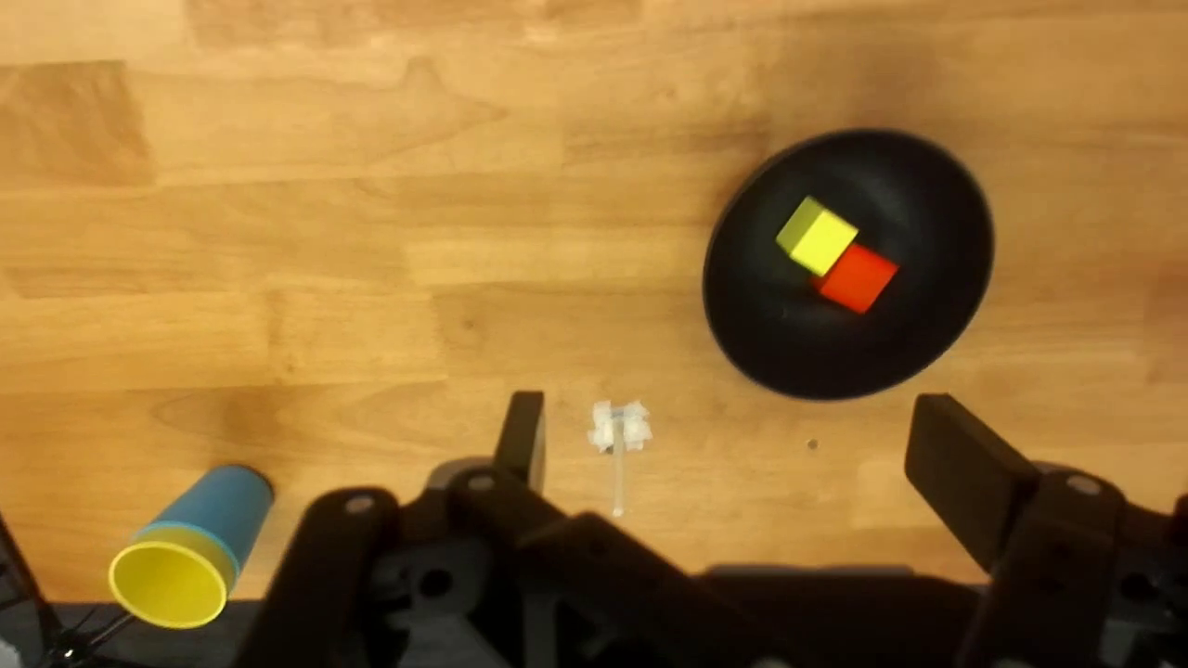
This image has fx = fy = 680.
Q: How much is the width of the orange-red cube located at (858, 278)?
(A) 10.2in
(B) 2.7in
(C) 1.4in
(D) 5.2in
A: C
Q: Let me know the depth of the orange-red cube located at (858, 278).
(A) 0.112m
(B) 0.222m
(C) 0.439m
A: C
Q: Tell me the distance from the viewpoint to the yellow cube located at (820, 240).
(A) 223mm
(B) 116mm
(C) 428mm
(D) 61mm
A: C
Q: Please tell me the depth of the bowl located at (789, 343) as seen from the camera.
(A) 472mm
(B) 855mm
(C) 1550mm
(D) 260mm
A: A
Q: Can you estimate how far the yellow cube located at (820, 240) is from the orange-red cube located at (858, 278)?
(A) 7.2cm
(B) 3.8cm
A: B
